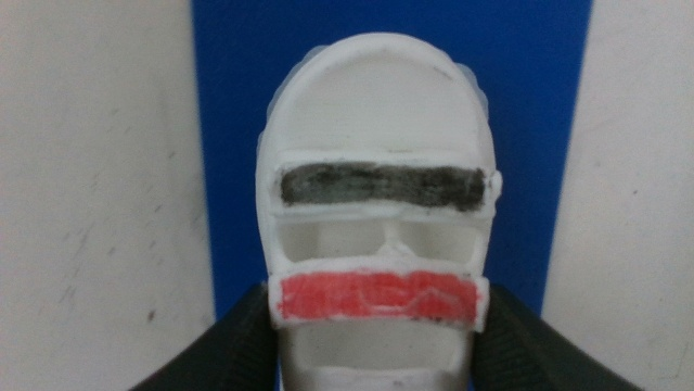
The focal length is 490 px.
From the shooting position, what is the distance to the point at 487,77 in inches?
4.99

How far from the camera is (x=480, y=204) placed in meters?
0.100

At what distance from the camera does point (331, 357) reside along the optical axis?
0.097 meters

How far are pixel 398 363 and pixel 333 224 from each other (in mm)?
30

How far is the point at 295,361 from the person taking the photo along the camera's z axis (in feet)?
0.325

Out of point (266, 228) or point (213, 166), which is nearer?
point (266, 228)

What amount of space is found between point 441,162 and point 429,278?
2.3 cm

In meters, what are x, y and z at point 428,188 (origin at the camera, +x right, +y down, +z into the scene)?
(0.018, -0.002, 0.098)

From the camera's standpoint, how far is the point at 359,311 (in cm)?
9.4

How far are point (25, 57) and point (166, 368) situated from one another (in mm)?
87

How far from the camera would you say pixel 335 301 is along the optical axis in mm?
95

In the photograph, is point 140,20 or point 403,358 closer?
point 403,358

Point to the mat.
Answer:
[542, 109]

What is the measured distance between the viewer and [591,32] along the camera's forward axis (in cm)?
12.5

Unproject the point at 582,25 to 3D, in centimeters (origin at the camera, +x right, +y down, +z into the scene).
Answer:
(6.2, -4.4, 12.5)

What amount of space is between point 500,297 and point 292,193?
0.171 feet

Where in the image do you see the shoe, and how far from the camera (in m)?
[373,109], 0.100 m

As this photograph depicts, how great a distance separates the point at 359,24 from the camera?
0.396 feet

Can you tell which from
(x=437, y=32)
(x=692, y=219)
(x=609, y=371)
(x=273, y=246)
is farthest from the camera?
(x=692, y=219)
